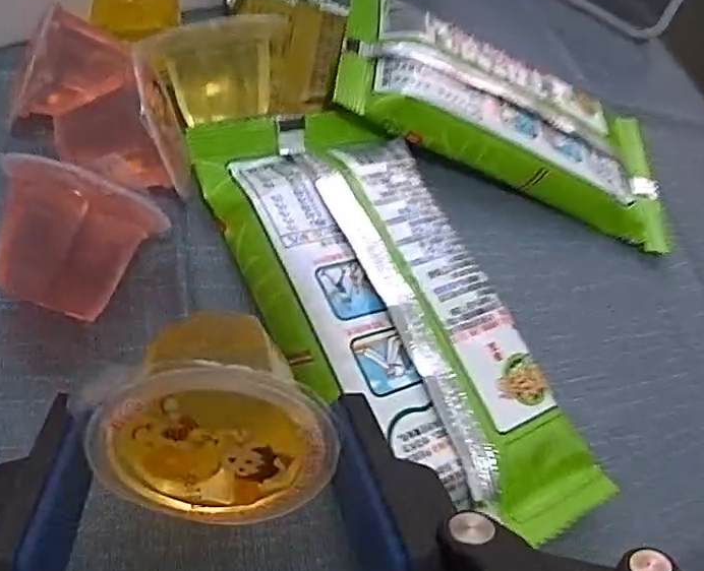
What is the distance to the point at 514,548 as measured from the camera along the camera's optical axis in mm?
79

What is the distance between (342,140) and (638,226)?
12.7 centimetres

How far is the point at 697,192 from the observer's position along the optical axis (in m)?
0.282

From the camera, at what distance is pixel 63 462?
8.9 cm

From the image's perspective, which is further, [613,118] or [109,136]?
[613,118]

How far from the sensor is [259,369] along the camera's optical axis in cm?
10.9

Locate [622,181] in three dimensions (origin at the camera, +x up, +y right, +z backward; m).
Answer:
(0.040, 0.113, -0.239)

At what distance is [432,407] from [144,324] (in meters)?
0.078

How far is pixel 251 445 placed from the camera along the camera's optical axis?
113mm

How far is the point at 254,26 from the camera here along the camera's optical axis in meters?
0.189

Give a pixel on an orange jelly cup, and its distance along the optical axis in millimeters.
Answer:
(212,435), 111 millimeters

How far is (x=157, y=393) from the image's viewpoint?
10.4cm

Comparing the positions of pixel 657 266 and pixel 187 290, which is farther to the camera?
pixel 657 266

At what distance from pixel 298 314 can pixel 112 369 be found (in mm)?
50

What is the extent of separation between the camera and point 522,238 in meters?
0.220

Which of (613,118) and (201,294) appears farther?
(613,118)

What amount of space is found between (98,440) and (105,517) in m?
0.040

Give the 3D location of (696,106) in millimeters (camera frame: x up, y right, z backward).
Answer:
(104, 221, -337)
